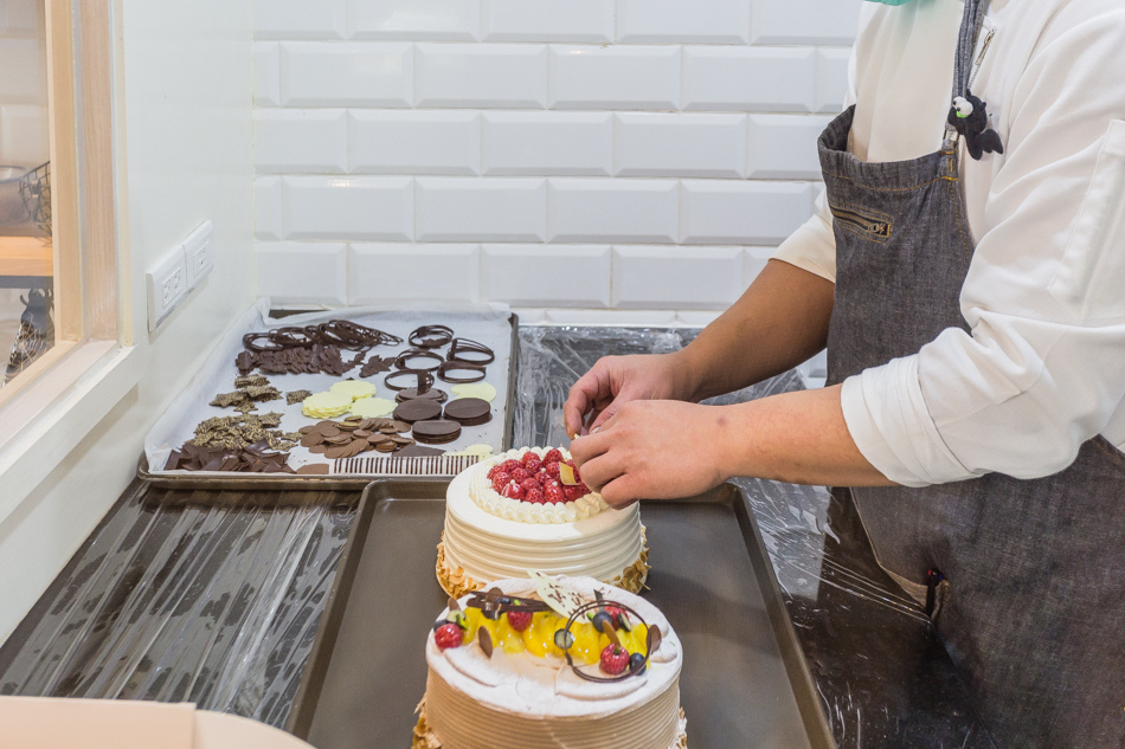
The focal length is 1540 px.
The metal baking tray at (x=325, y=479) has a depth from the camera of 1.41 metres.
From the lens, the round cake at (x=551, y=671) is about 1.04 metres away.
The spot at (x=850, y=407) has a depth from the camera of 1.11 metres.
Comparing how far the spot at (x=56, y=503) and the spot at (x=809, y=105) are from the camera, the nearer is the spot at (x=56, y=503).
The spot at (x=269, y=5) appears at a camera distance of 1.82 metres.
